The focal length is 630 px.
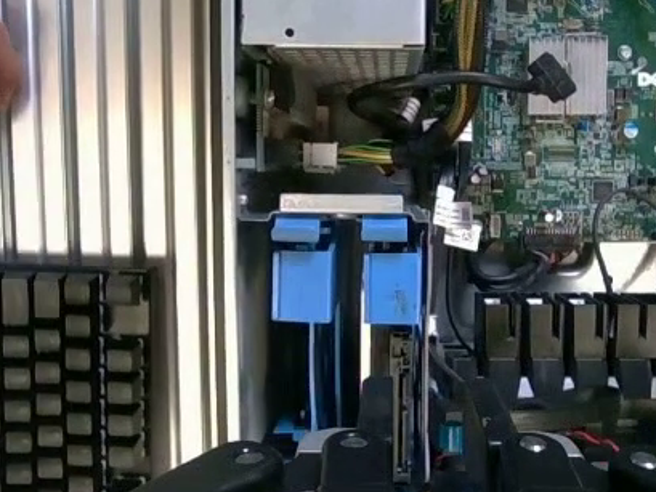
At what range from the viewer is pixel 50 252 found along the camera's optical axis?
41.1 cm

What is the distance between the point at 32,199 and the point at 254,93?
232 mm

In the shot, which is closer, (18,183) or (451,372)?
(451,372)

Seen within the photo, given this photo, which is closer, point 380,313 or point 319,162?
point 380,313

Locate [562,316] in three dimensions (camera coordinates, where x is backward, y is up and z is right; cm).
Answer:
(-29.1, -3.3, 11.1)

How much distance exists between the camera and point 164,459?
1.354 ft

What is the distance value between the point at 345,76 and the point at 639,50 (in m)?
0.18

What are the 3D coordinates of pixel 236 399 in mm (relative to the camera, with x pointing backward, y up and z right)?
(-230, -55, -32)

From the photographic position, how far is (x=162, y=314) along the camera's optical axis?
0.41 metres

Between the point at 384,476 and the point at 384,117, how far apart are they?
0.845ft

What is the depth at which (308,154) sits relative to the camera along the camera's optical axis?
280 millimetres

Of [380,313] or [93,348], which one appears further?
[93,348]

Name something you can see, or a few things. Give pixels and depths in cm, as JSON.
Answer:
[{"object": "disk", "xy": [411, 454], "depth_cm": 24.5}, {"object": "keyboard", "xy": [42, 391], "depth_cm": 38.7}]

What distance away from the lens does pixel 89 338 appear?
38.0cm

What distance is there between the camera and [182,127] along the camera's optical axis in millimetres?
391

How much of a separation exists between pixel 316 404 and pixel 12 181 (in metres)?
0.26

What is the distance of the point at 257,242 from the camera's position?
0.23 m

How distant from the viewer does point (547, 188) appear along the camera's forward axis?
0.36 m
